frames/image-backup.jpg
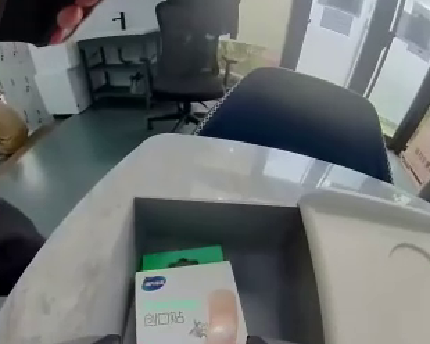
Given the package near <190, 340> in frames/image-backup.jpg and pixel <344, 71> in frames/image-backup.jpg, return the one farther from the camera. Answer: pixel <344, 71> in frames/image-backup.jpg
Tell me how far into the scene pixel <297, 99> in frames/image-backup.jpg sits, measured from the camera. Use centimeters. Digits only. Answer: 41.6
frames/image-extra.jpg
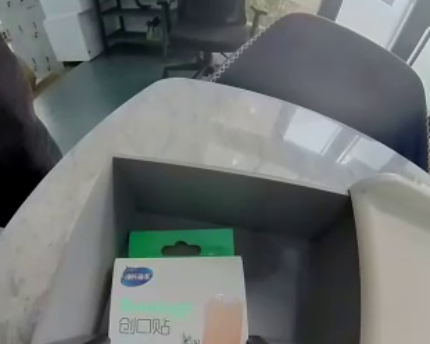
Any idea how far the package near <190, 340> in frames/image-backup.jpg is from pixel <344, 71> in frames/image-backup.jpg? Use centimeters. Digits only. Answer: 263.0
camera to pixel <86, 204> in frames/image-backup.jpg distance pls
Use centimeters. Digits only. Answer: 20.1
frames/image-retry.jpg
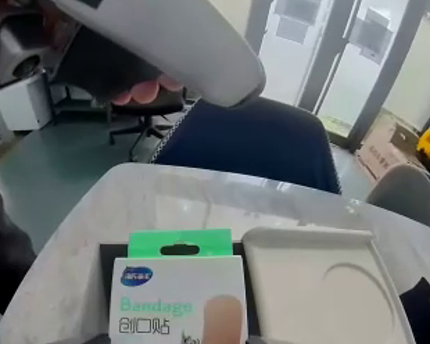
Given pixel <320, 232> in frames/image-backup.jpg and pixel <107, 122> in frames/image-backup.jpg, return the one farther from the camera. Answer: pixel <107, 122> in frames/image-backup.jpg
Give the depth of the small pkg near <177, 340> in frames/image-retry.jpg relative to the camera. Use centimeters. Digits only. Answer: 7.3
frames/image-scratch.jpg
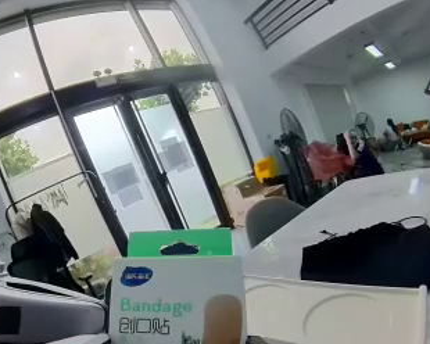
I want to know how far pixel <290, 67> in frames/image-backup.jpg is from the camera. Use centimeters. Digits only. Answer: 213.6
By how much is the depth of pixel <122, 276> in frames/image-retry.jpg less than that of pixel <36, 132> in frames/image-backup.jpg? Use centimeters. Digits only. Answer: 177.8
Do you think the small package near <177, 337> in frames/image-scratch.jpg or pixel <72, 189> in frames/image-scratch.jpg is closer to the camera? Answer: small package near <177, 337> in frames/image-scratch.jpg
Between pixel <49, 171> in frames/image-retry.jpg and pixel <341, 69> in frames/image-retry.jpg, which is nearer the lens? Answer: pixel <49, 171> in frames/image-retry.jpg
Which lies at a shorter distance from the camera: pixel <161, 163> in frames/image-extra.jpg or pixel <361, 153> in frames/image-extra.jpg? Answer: pixel <161, 163> in frames/image-extra.jpg
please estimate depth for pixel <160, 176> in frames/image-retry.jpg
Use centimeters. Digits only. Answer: 31.4
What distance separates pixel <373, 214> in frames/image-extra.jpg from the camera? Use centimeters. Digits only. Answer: 8.9
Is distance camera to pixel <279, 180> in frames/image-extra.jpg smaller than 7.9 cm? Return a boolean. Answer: false
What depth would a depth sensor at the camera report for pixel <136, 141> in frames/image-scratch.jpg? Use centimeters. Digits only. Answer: 267.4
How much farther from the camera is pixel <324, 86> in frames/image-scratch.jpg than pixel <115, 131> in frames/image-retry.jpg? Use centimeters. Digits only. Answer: 321.1
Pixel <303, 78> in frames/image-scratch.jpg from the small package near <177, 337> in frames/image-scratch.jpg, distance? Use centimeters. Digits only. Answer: 535.4
